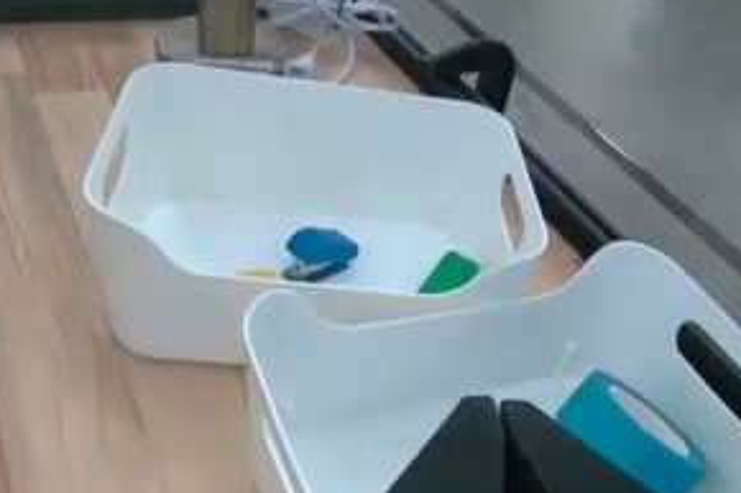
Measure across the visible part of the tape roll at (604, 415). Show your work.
Physical size ≈ 5.9 cm
Edge pixels: (576, 392), (696, 482)
Size in the image = √((696 − 576)² + (482 − 392)²) = 150 px
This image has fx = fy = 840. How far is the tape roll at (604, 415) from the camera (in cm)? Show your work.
Depth = focal length × physical size / size in the image = 840 × 5.9 / 150 = 33.0 cm
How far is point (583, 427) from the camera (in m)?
0.343
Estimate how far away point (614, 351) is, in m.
0.393
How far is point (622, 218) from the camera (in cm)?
235.1
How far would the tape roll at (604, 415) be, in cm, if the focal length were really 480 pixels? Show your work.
Depth = focal length × physical size / size in the image = 480 × 5.9 / 150 = 18.9 cm
